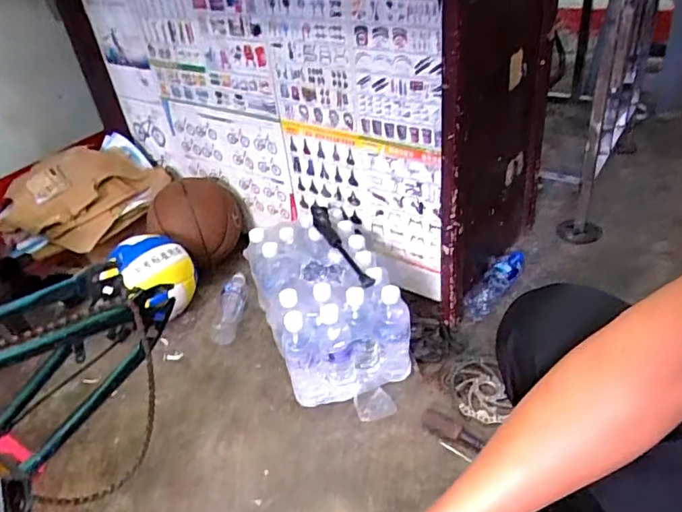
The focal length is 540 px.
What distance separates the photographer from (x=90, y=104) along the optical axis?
4.935 ft

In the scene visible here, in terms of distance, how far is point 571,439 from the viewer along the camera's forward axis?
39.7cm

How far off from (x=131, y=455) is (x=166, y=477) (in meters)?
0.13

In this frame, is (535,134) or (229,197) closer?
(535,134)

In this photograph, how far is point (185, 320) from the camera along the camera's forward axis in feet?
4.23

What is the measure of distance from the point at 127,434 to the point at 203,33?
849 mm

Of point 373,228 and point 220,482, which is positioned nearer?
point 220,482

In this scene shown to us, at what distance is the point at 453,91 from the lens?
0.84 m

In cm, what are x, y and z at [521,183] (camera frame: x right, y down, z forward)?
(43.0, -17.3, 128.6)

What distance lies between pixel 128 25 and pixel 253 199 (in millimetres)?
503

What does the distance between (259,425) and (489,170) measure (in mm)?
691

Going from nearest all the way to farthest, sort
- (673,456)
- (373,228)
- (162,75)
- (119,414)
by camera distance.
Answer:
1. (673,456)
2. (119,414)
3. (373,228)
4. (162,75)

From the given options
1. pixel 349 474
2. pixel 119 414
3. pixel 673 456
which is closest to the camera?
pixel 673 456

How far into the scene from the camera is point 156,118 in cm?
146.5

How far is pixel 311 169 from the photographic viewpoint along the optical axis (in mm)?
1231

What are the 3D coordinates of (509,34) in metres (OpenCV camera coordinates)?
(0.297, -0.391, 0.948)

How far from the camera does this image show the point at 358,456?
3.156ft

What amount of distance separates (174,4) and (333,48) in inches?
16.20

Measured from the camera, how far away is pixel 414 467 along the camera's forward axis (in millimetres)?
923

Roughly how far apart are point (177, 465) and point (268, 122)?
0.73 metres

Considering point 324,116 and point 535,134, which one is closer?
point 324,116

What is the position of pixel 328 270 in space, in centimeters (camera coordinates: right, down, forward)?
(-2.5, 2.9, 106.9)

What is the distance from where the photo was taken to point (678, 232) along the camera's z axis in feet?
4.48
